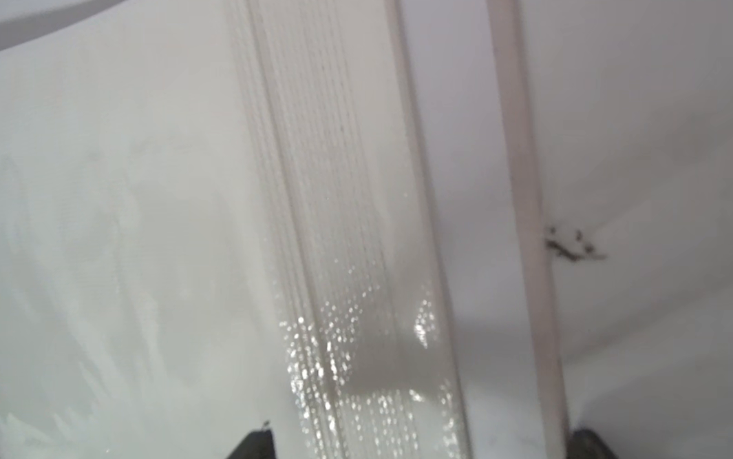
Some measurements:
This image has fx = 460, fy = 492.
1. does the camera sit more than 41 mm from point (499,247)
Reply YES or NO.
YES
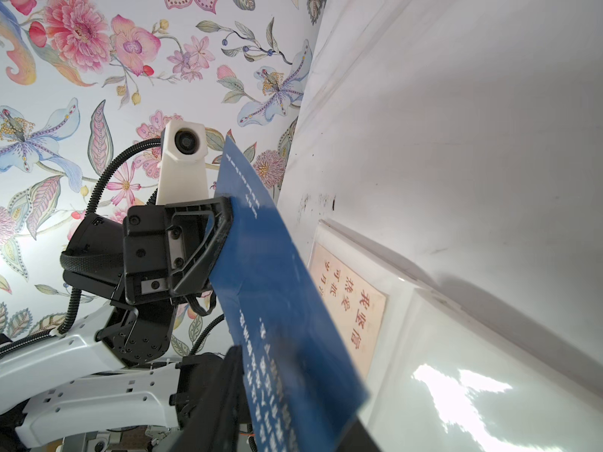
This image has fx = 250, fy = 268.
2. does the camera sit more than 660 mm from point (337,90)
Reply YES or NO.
NO
